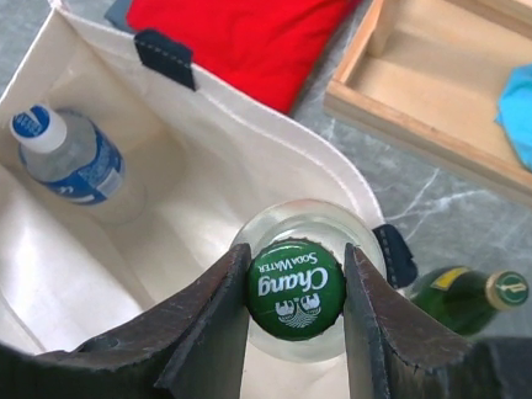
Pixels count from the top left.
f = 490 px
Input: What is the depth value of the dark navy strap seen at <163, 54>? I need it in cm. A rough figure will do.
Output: 29
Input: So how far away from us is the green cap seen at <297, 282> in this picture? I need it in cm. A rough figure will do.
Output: 11
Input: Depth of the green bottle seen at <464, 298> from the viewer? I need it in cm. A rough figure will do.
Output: 39
